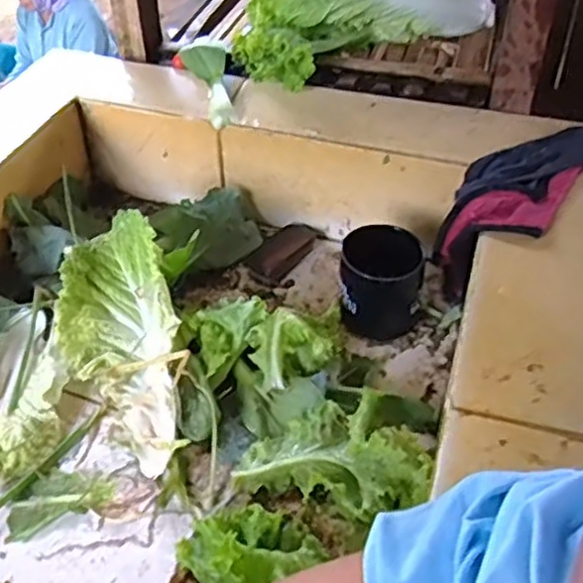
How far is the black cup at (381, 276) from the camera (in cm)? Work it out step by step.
Opposite edges: (381, 224), (381, 341)
Physical size ≈ 12.2 cm
Size in the image = 341 - 224 = 117 px
Focal length ≈ 700 px
Depth = focal length · physical size / size in the image = 700 · 12.2 / 117 = 73.0 cm
